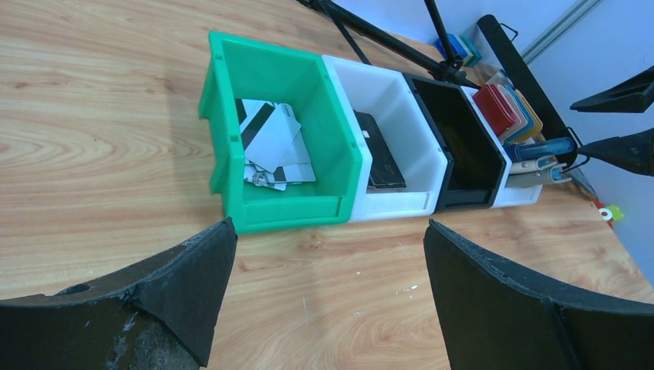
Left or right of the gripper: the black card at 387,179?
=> right
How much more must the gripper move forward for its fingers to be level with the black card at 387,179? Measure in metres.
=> approx. 0.180 m
